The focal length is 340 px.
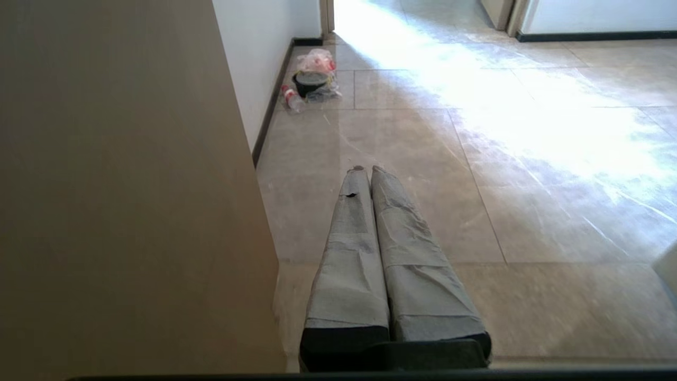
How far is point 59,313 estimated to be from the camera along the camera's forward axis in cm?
17.7

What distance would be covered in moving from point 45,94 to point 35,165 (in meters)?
0.04

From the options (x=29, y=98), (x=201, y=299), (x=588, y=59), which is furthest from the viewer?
(x=588, y=59)

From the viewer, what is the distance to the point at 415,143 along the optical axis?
1.34 metres

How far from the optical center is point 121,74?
229 millimetres

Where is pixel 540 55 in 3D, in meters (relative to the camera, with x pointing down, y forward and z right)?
(-0.783, 1.920, 1.120)

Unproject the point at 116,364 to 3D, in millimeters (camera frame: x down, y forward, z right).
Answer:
(108, 219, -143)

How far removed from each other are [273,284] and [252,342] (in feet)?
1.08

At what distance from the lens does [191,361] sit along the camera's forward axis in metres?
0.32

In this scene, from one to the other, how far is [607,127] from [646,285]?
30.86 inches

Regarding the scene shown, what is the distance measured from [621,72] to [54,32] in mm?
2297

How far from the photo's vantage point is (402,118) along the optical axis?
1474mm

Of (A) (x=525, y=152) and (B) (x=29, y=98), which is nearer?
(B) (x=29, y=98)

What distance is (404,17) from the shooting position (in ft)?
8.13

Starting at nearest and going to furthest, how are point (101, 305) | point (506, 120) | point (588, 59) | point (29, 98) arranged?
1. point (29, 98)
2. point (101, 305)
3. point (506, 120)
4. point (588, 59)

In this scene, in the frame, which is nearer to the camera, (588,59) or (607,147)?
(607,147)

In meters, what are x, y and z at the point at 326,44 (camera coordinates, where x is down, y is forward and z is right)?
(-0.934, 2.132, -0.086)

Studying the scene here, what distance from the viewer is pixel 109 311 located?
0.701ft

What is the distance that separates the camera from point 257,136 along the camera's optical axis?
1324 millimetres

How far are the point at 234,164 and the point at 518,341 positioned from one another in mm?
726

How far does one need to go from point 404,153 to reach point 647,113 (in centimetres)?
109.0

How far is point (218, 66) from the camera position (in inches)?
16.94

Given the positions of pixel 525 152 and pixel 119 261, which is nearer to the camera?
pixel 119 261
